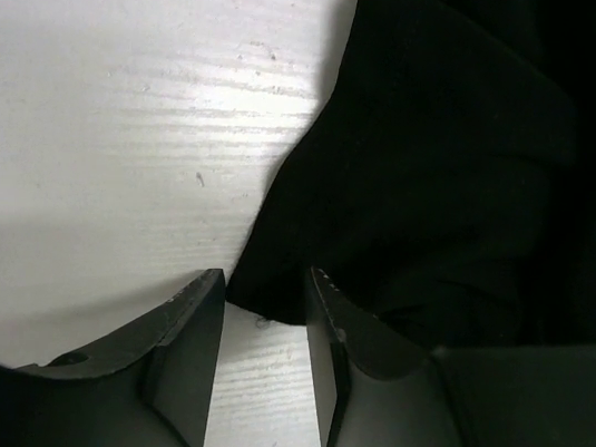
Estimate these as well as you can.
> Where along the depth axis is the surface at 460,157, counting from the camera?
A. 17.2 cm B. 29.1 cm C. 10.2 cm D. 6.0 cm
A.
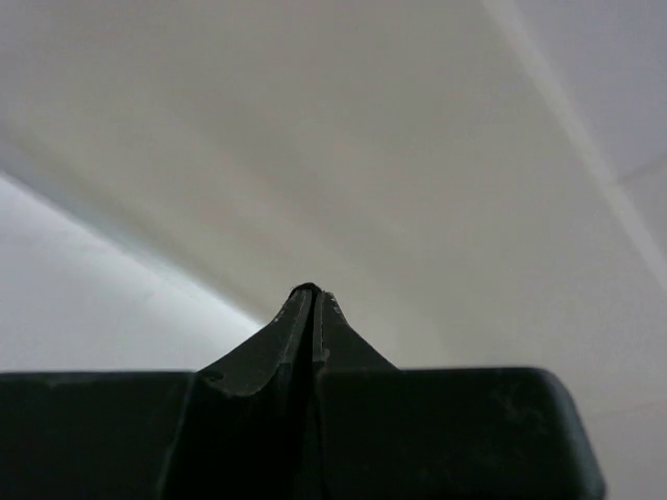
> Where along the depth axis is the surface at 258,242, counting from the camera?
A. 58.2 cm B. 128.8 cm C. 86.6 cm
A.
